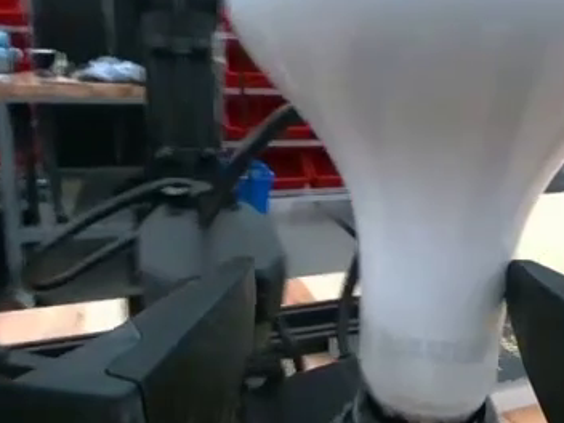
Prompt: distance from camera to the lightbulb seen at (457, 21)?
Response: 7.7 cm.

Prompt: Side offset from my fingertips to the lightbulb?
Response: Right by 0.8 cm.

Prompt: Please report the up or down distance, in the wrist camera image, between the gripper's pointing line and the lightbulb.
Response: Up by 5.1 cm.

